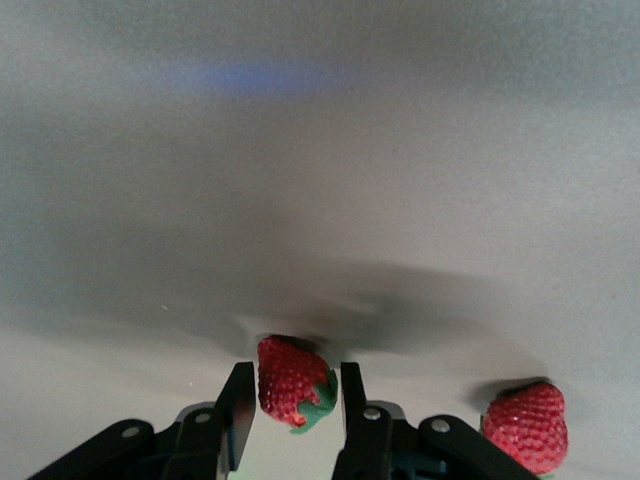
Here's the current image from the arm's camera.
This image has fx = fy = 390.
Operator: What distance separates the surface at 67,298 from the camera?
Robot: About 6.8 in.
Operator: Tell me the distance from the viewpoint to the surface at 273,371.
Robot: Roughly 6.0 in.
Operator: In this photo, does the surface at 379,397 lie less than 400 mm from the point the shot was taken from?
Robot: Yep.
